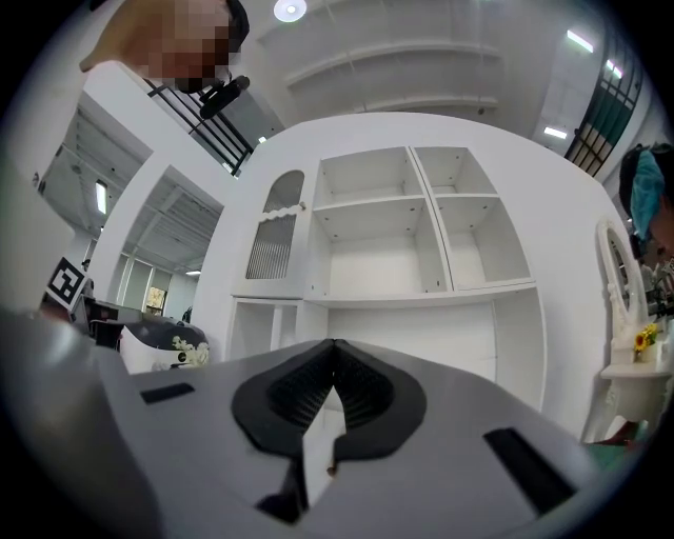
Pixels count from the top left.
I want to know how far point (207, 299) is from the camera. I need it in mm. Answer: approx. 1051 mm
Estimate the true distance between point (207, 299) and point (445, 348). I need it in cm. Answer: approx. 154.0 cm
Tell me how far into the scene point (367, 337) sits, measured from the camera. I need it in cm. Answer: approx. 59.3 cm
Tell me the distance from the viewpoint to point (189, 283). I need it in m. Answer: approx. 4.312 m
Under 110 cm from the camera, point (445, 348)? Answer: yes
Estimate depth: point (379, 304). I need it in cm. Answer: approx. 47.2 cm
